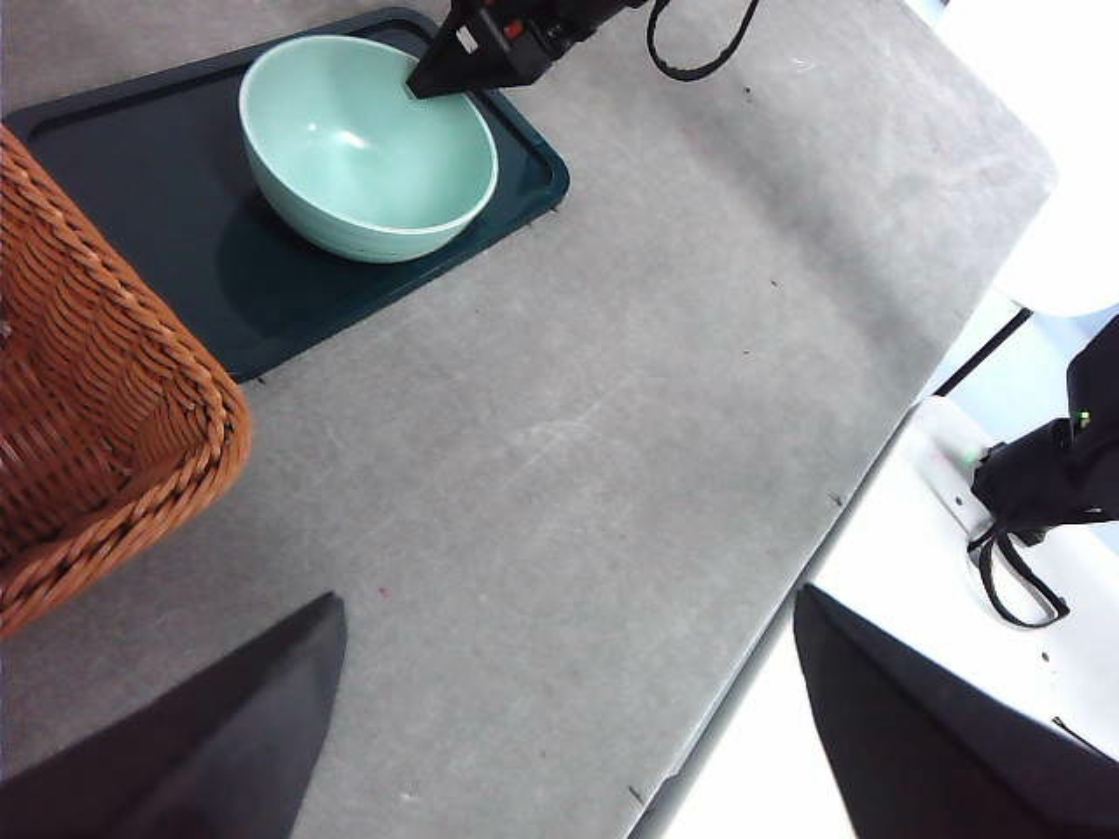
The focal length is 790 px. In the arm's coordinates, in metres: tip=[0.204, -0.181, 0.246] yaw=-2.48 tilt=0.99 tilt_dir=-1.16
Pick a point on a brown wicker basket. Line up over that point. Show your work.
Brown wicker basket: pixel (123, 418)
Spot straight below the gripper: (362, 810)
Error right in the image ≈ -0.114 m
Error up in the image ≈ 0.127 m
Image right, in the arm's axes = (cos(yaw), sin(yaw)) = (cos(-2.48), sin(-2.48)) = (-0.789, -0.614)
Image up, in the arm's axes = (-sin(yaw), cos(yaw)) = (0.614, -0.789)
Move = error right * image right + error up * image up = -0.114 * (-0.789, -0.614) + 0.127 * (0.614, -0.789) = (0.168, -0.030) m
Target = tip + move = (0.204, -0.181) + (0.168, -0.030) = (0.372, -0.211) m
Length of the move = sqrt(0.168^2 + (-0.030)^2) = 0.171 m
Lined up before the move (within 0.02 m)? 0.171 >= 0.02, so no
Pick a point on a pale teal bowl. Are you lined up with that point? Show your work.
Pale teal bowl: pixel (375, 170)
Spot straight below the gripper: (362, 810)
Error right in the image ≈ -0.042 m
Error up in the image ≈ 0.313 m
Image right, in the arm's axes = (cos(yaw), sin(yaw)) = (cos(-2.48), sin(-2.48)) = (-0.789, -0.614)
Image up, in the arm's axes = (-sin(yaw), cos(yaw)) = (0.614, -0.789)
Move = error right * image right + error up * image up = -0.042 * (-0.789, -0.614) + 0.313 * (0.614, -0.789) = (0.225, -0.221) m
Target = tip + move = (0.204, -0.181) + (0.225, -0.221) = (0.429, -0.402) m
Length of the move = sqrt(0.225^2 + (-0.221)^2) = 0.315 m
Lined up (within 0.02 m)? 0.315 >= 0.02, so no
